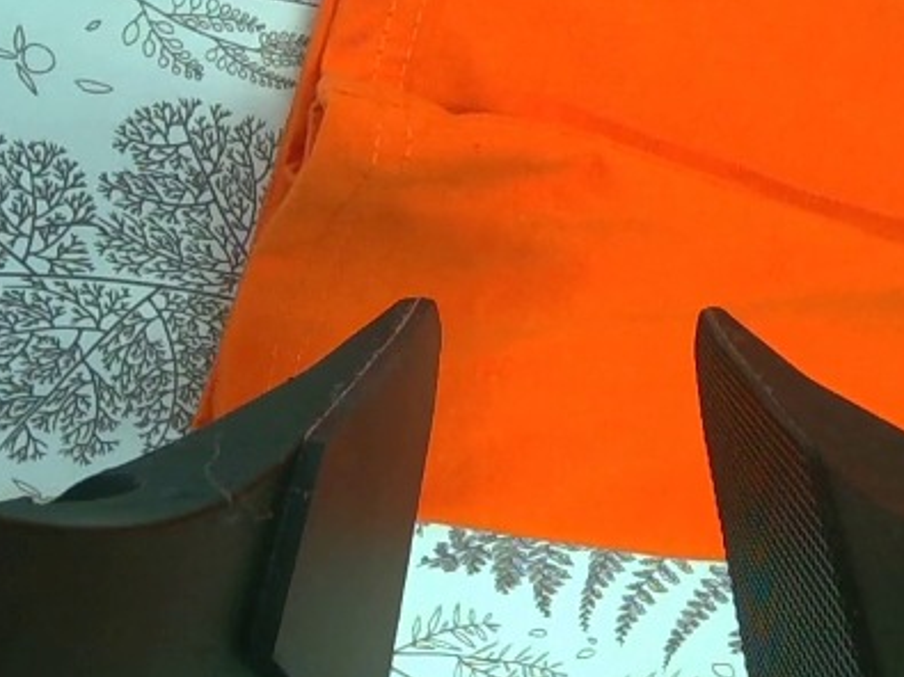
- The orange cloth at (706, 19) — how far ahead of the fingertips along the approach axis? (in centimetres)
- around 8.7 cm
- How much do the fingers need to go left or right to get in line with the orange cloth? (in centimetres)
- right by 3.3 cm
